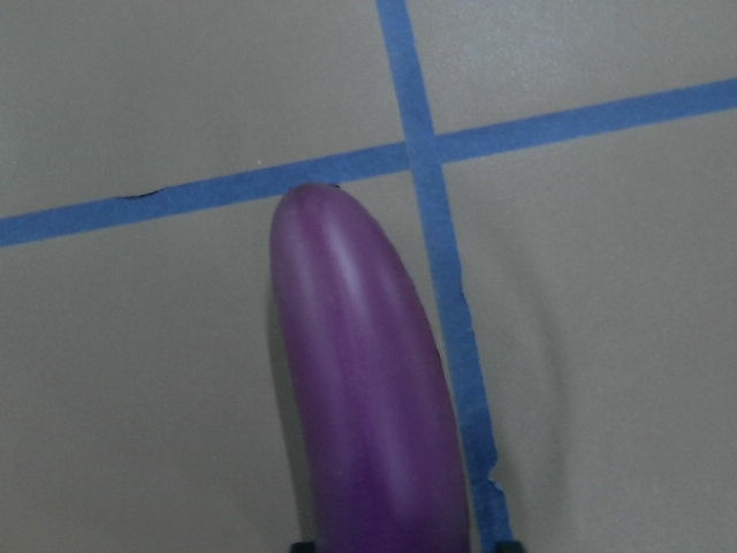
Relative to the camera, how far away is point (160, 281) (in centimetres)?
17.4

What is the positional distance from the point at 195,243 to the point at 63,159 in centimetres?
5.5

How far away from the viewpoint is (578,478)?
0.521ft

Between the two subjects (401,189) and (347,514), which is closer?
(347,514)

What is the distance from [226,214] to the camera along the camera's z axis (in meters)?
0.17

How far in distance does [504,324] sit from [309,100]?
3.82 inches

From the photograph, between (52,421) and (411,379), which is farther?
(52,421)

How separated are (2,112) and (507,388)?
0.19 meters

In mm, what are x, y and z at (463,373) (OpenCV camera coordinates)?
(29, 29, 165)

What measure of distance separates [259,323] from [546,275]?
9.1 cm

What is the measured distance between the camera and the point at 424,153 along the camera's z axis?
0.17m

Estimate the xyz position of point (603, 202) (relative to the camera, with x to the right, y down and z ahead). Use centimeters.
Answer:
(7.4, -2.4, 16.9)

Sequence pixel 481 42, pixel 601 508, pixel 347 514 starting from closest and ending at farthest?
pixel 347 514 → pixel 601 508 → pixel 481 42

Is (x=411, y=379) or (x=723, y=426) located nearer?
(x=411, y=379)

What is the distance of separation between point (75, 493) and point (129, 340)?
0.164 feet

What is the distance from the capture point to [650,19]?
0.574 feet

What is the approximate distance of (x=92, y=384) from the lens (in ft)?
0.56

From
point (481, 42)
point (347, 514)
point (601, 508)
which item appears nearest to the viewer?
point (347, 514)

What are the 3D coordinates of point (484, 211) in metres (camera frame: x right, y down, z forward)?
(0.037, -0.022, 0.170)

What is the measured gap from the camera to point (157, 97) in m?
0.18

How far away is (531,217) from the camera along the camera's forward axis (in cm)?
16.9

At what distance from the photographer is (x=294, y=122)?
0.583ft

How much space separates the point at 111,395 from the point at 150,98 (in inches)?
3.92
